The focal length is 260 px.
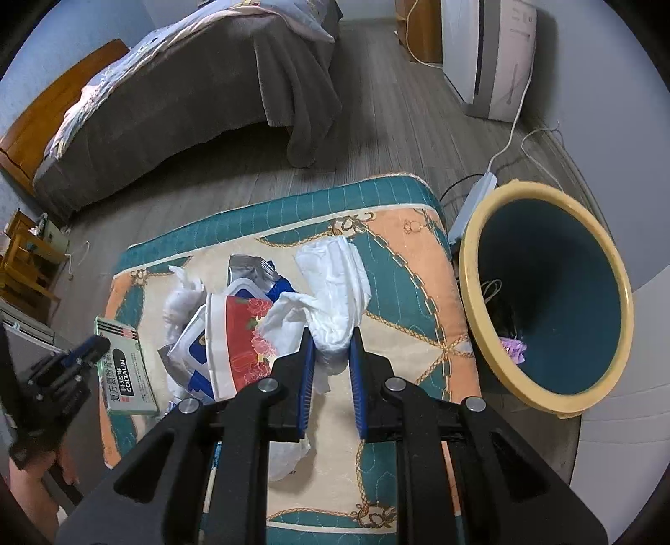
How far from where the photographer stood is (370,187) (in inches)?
11.37

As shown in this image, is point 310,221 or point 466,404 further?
point 310,221

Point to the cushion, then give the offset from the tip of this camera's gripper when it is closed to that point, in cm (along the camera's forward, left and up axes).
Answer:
[402, 268], offset (11.6, -6.8, 4.2)

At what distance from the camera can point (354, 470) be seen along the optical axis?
173 millimetres

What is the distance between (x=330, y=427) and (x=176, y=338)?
0.193 metres

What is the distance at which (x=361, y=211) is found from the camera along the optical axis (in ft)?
0.915

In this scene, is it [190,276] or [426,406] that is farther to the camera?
[190,276]

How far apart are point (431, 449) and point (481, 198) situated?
0.546 meters

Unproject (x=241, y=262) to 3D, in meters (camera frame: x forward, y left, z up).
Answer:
(0.238, 0.087, 0.012)

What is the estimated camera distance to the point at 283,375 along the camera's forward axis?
0.085 meters

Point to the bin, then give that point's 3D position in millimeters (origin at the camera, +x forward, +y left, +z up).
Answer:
(468, 268), at (199, -117, 5)

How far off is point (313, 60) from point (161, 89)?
45.6 cm

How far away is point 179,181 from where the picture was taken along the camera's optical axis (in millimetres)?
812

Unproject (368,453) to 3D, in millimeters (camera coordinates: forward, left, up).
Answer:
(177, -31, -151)

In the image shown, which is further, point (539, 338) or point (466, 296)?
point (539, 338)

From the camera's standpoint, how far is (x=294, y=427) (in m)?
0.064

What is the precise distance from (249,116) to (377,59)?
1.035 m

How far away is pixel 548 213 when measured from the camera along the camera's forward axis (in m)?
0.235

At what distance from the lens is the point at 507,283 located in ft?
1.222
